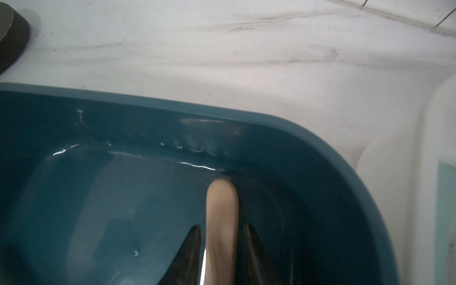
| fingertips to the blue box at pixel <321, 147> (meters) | 0.069 |
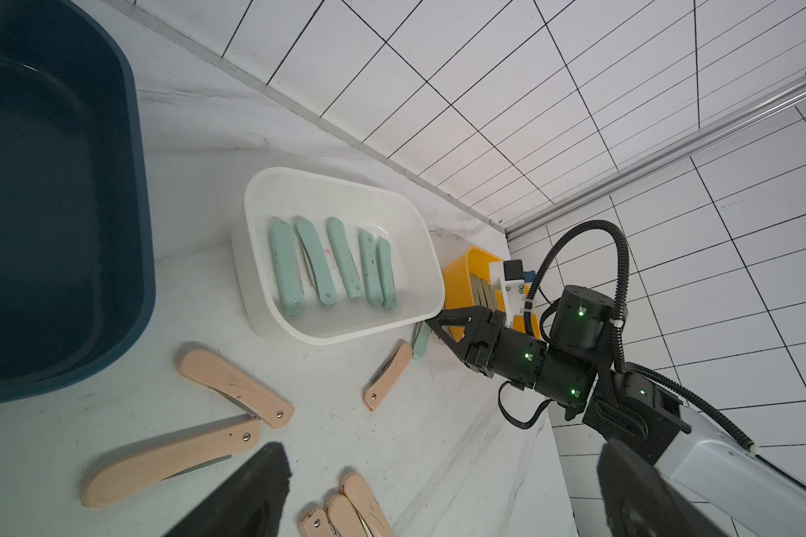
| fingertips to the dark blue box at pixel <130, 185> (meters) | 0.259 |
